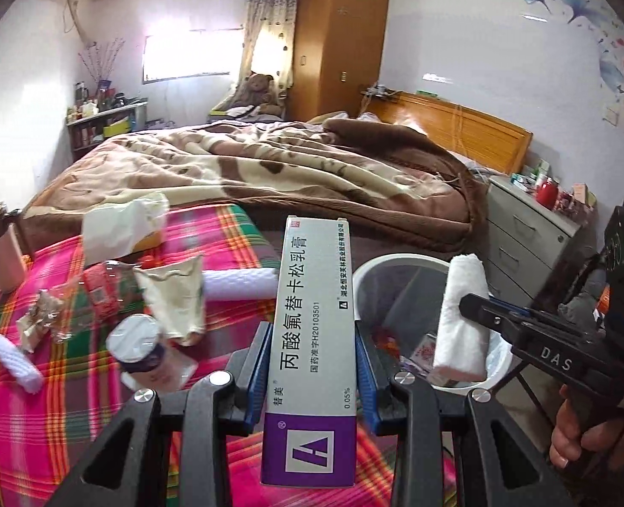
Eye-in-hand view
**Question:** How far is the bin at column 383, row 266 from me, looking through this camera in cm? A rough figure will do. Leave out the unit.
**Answer:** 37

**Question:** As seen in the photo, which lies farther from the camera: the spot at pixel column 514, row 186 or the yogurt cup at column 138, row 351?
**Answer:** spot at pixel column 514, row 186

**Question:** How far is the long grey-and-purple medicine box at column 313, row 330 from me, looking through this camera in cm? A rough figure will do. Leave out the unit.
**Answer:** 11

**Question:** Quick one: the tissue pack at column 119, row 228 nearer the lens than the crumpled paper bag at column 175, row 296? Return a boolean.
**Answer:** false

**Question:** The spot at pixel column 148, row 321 nearer to the lens than the spot at pixel column 282, row 146? Return a boolean.
**Answer:** true

